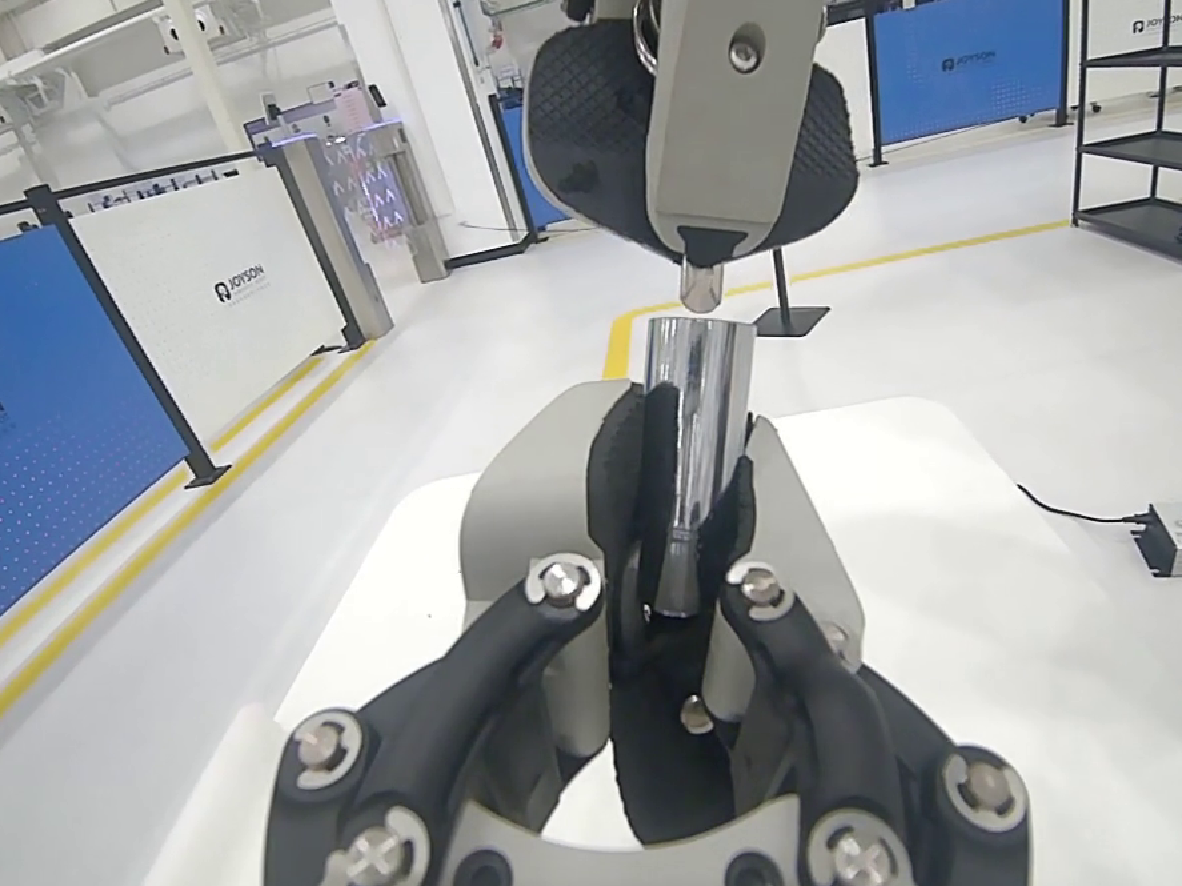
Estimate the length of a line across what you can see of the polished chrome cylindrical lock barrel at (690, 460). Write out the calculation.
True size ≈ 5.2 cm
Endpoints: (678, 618), (702, 317)
Size in the image = sqrt((702 - 678)^2 + (618 - 317)^2) = 302 px
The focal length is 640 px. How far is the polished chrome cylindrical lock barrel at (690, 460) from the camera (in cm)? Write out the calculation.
Depth = focal length * true size / size in the image = 640 * 5.2 / 302 = 11.0 cm
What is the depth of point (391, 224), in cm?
477.1
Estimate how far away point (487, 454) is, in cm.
219.0
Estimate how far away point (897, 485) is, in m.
0.545
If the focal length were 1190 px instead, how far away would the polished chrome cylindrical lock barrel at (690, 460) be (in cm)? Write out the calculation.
Depth = focal length * true size / size in the image = 1190 * 5.2 / 302 = 20.5 cm
